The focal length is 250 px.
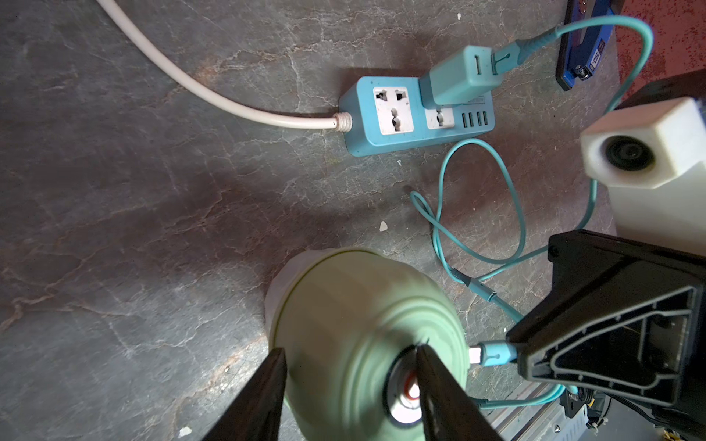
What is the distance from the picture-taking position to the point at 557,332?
121 mm

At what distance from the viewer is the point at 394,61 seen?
0.23 meters

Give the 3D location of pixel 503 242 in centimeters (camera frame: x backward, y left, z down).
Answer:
(-30.7, -18.9, 2.8)

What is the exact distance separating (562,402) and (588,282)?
1.171ft

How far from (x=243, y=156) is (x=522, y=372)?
201mm

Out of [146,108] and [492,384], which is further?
[492,384]

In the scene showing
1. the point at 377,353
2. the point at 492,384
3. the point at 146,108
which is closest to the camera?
the point at 377,353

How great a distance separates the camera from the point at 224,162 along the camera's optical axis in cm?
16.8

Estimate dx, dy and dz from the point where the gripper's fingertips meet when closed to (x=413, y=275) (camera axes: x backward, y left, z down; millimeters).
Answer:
(-13, -27, -27)

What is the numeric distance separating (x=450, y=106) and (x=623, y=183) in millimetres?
130

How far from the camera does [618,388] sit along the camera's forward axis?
124mm

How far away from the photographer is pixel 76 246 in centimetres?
13.4

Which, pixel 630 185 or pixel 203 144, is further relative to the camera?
pixel 203 144

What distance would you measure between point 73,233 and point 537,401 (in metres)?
0.46

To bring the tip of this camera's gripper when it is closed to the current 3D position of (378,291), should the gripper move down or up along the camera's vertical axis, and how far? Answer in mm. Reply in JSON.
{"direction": "up", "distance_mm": 24}

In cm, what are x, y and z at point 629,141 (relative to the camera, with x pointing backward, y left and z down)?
(-11.7, -13.2, -3.4)

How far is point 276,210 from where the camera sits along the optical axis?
0.599ft

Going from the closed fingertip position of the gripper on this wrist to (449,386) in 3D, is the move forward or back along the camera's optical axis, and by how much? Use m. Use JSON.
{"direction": "back", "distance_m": 0.023}

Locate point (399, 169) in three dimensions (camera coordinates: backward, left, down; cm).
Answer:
(-23.5, -4.6, -4.3)

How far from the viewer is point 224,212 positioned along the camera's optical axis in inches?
6.58

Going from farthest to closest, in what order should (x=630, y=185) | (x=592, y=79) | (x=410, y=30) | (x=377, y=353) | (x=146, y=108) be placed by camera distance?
(x=592, y=79)
(x=410, y=30)
(x=146, y=108)
(x=630, y=185)
(x=377, y=353)

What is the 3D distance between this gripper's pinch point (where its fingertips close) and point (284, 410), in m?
0.13

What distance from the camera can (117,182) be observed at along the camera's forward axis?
0.14m

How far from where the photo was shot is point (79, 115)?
13.5 cm

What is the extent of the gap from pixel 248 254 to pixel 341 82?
15.0cm

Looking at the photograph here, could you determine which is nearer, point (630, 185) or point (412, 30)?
point (630, 185)

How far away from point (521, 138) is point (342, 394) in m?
0.37
